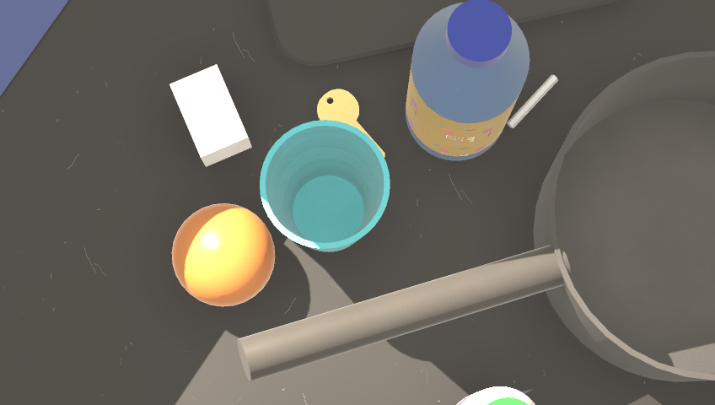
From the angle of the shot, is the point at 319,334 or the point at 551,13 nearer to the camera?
the point at 319,334

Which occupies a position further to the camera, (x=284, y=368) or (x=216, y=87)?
(x=216, y=87)

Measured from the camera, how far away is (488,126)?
2.651 feet

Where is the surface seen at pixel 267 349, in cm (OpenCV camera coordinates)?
(-4.4, 7.1, 75.5)

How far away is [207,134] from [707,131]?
0.938ft

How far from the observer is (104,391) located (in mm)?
874

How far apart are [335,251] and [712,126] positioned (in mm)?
228

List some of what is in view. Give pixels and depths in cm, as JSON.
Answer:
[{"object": "ball", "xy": [223, 255], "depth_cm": 82.9}]

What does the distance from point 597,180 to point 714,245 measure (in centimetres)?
7.5

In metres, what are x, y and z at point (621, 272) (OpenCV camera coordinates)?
(0.150, 0.039, 0.880)

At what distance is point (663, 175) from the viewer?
88.8 centimetres

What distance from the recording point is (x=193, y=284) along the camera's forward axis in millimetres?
838

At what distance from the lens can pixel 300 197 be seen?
88.7 centimetres

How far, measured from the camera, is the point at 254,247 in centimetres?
83.6

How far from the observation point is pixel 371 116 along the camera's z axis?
0.898 meters

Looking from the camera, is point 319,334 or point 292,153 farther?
point 292,153

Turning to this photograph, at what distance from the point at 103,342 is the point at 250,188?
12.1cm

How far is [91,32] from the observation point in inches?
35.65
